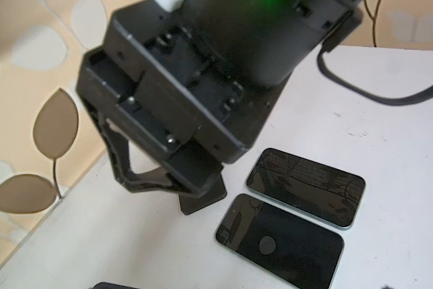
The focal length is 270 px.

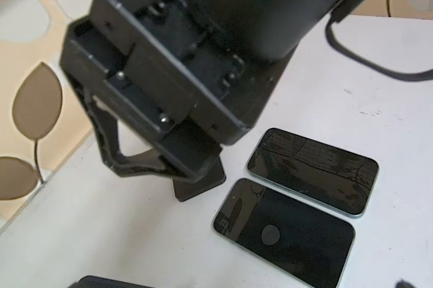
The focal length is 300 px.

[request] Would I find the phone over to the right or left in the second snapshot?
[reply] Right.
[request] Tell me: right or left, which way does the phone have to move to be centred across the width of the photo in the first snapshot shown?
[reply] Left.
